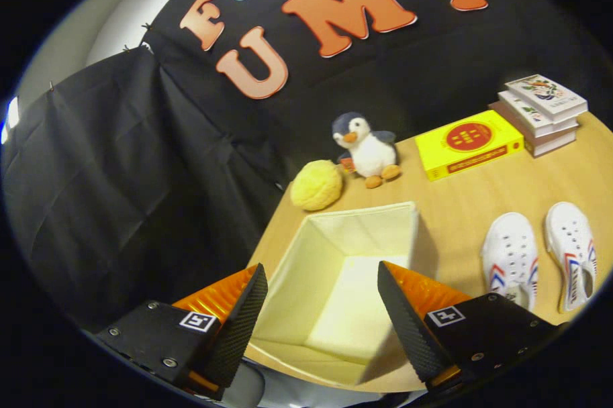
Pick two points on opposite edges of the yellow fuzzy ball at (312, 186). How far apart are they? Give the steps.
True size: about 15.3 cm
Endpoints: (290, 186), (344, 186)
Apparent size = 344 - 290 = 54 px
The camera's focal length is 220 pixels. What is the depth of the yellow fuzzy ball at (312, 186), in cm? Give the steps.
Depth = focal length * true size / apparent size = 220 * 15.3 / 54 = 62.3 cm
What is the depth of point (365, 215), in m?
0.29
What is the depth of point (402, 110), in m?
0.70
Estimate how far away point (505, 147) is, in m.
0.36
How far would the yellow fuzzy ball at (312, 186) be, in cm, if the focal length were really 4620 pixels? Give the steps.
Depth = focal length * true size / apparent size = 4620 * 15.3 / 54 = 1309.0 cm
